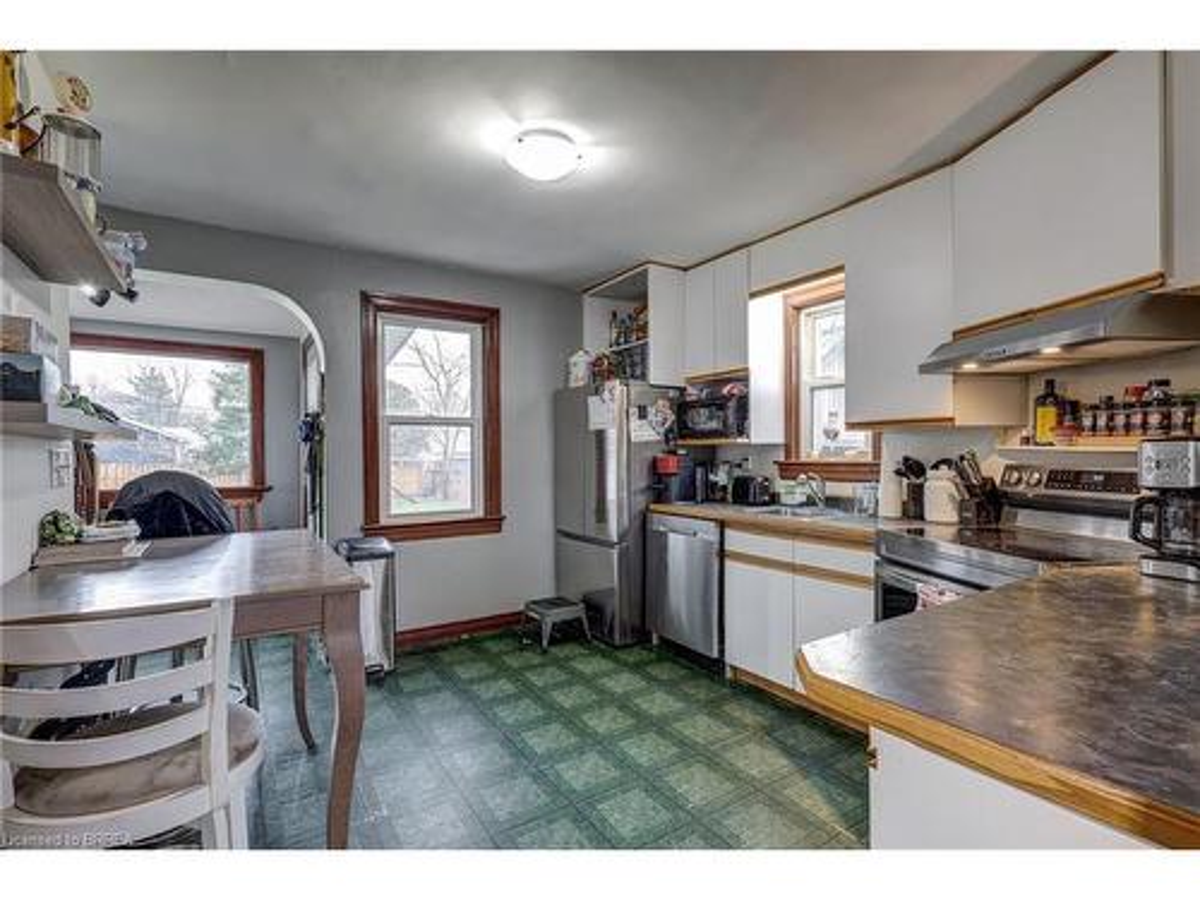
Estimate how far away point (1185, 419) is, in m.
1.796
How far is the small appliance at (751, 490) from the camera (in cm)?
340.5
